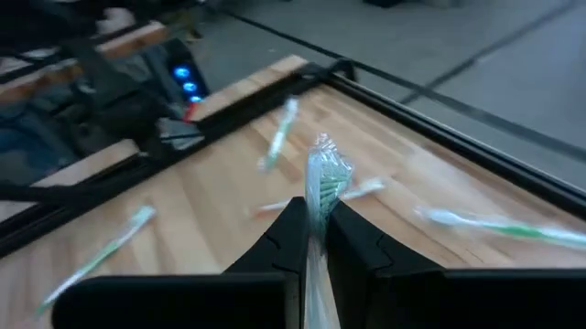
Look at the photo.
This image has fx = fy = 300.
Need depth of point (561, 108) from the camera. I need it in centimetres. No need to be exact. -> Around 156 centimetres.
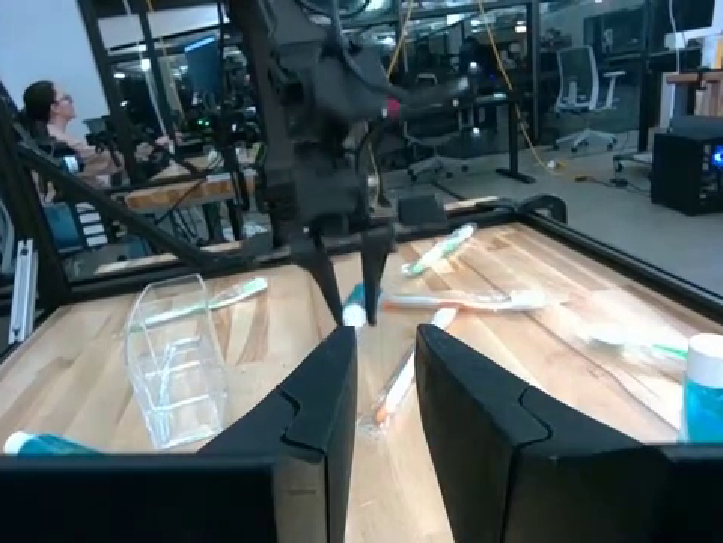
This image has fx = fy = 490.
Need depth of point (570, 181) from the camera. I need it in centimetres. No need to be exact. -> Around 420 centimetres.
